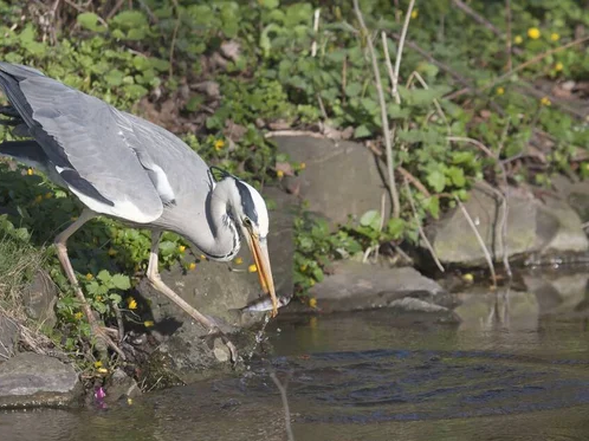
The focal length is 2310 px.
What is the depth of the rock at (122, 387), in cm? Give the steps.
Endpoints: (104, 388), (140, 388)
Physical size ≈ 18.7 cm
Size in pixels = 140 - 104 = 36 px
Distance from the camera = focal length * physical size / size in pixels = 2310 * 18.7 / 36 = 1199.9 cm
